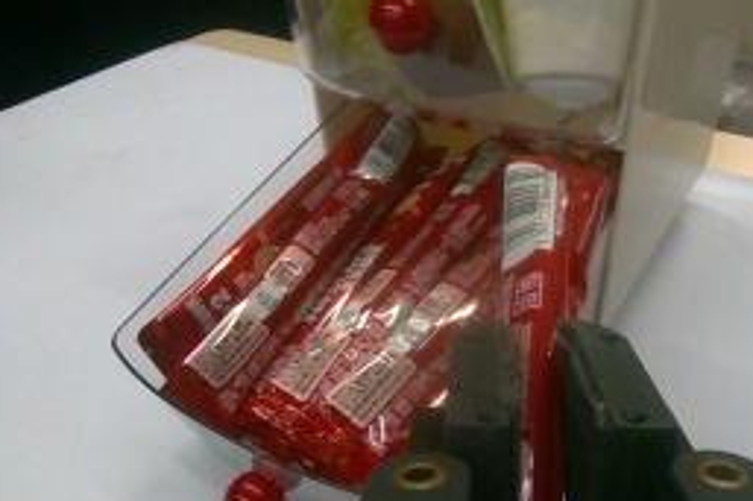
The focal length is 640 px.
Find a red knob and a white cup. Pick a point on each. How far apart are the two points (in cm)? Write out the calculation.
Red knob: pixel (256, 496), depth ≈ 18.3 cm
White cup: pixel (566, 13), depth ≈ 17.5 cm
Offset in the image plane ≈ 16.2 cm
Depth offset = 18.3 - 17.5 = 0.8 cm
Distance = sqrt(offset in the image plane^2 + depth offset^2) = sqrt(16.2^2 + 0.8^2) = 16.2 cm
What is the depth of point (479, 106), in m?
0.202
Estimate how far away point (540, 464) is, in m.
0.091
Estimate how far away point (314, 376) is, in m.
0.192
